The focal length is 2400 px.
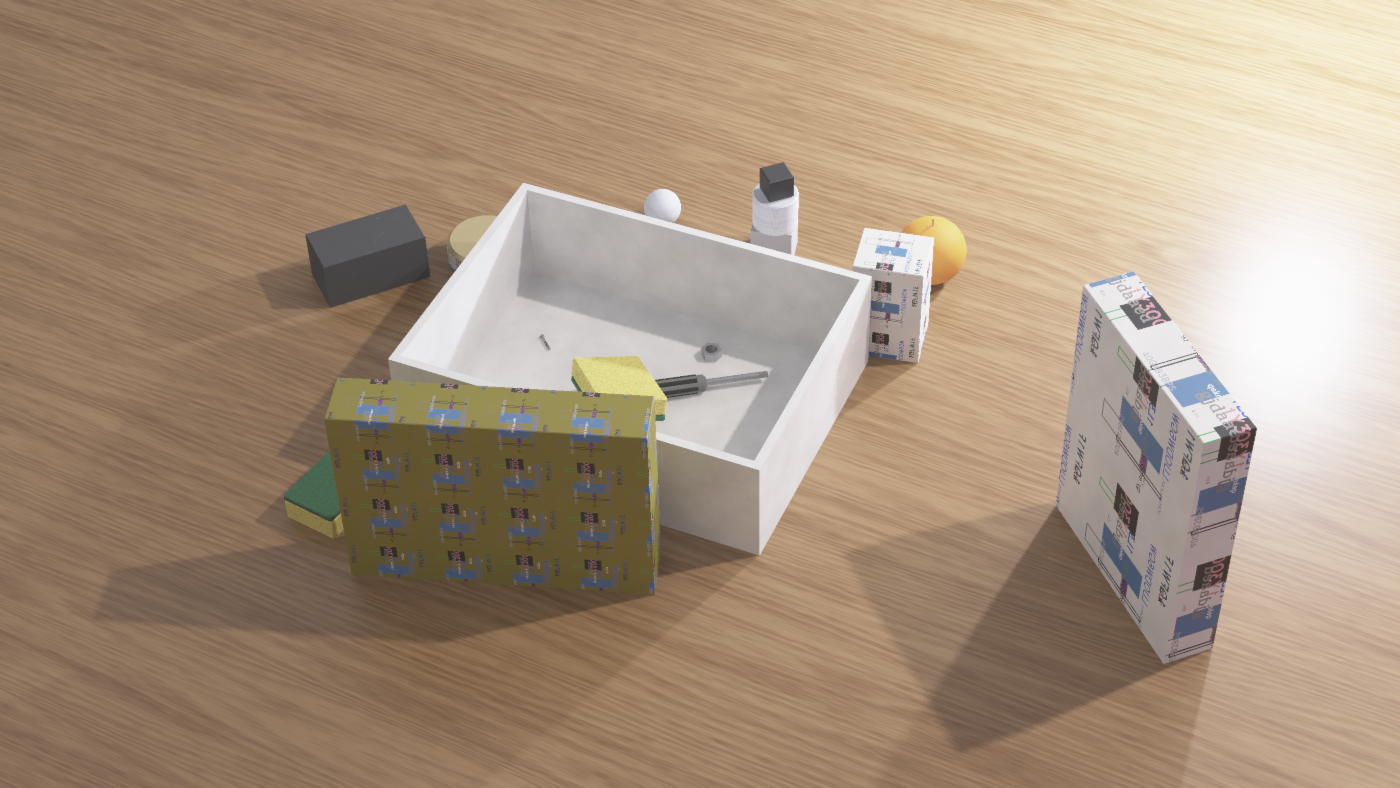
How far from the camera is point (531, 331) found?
2.588 meters

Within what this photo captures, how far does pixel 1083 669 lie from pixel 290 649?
747mm

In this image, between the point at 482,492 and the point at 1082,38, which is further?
the point at 1082,38

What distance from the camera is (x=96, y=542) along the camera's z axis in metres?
2.381

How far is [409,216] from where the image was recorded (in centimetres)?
264.2

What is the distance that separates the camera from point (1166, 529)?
2.159m

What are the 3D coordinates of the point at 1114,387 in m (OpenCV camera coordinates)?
(0.377, -0.006, 2.184)

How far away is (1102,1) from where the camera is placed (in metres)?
3.015

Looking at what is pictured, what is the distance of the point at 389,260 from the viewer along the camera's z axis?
8.587 ft

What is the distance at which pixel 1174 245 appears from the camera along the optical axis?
8.778ft

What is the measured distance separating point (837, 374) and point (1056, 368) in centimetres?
25.4

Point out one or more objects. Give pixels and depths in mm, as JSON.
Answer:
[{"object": "box", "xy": [368, 255], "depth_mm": 2600}]

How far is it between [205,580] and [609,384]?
17.44 inches

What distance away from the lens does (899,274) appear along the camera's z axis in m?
2.466

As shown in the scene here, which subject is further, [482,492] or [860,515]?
[860,515]

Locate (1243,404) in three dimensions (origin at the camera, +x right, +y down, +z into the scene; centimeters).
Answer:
(56.4, 1.1, 249.2)

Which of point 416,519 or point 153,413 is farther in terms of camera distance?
point 153,413

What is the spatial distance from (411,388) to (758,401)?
43.3 cm
